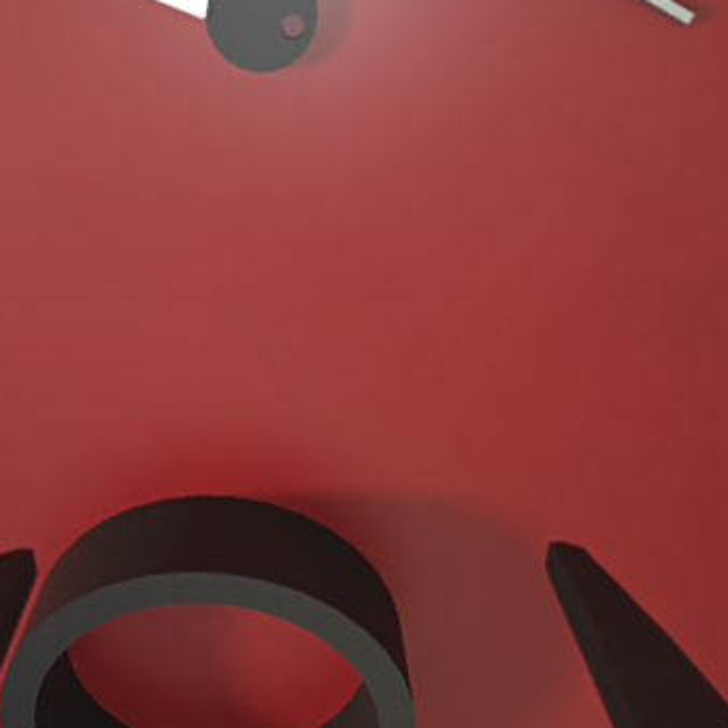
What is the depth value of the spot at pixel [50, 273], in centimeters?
14.4 cm.
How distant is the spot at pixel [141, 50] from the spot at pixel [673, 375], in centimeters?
12.5 cm.
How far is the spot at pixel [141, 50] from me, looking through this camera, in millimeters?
126 mm.
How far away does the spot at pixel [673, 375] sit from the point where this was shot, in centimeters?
16.6 cm.
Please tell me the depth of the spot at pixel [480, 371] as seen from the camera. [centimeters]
16.2 cm.
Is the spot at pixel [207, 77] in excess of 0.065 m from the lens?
Yes.
